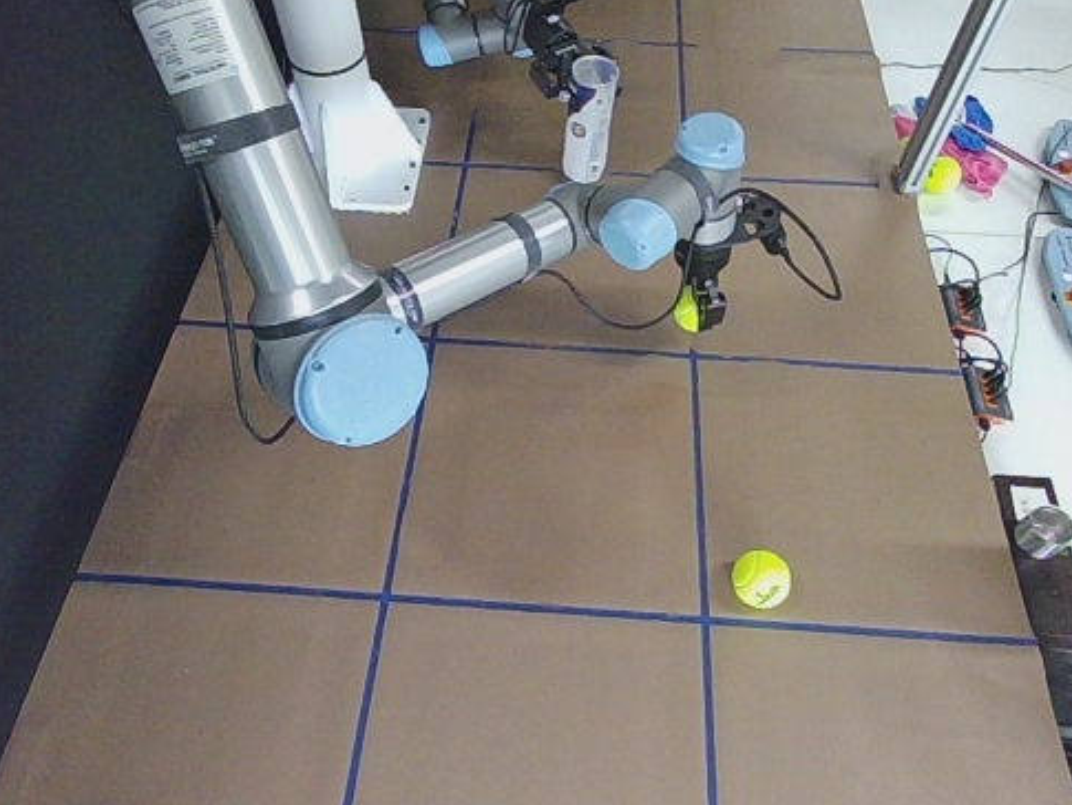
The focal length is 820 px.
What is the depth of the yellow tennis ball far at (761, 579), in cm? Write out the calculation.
Actual size ≈ 6.7 cm
Opposite edges: (732, 579), (790, 579)
Apparent size = 790 − 732 = 58 px
Depth = focal length × actual size / apparent size = 820 × 6.7 / 58 = 94.7 cm
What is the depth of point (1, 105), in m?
0.937
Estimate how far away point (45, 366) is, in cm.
108.3
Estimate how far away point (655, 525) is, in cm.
108.2
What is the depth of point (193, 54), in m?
0.588
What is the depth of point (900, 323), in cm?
127.7
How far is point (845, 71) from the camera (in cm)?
163.9
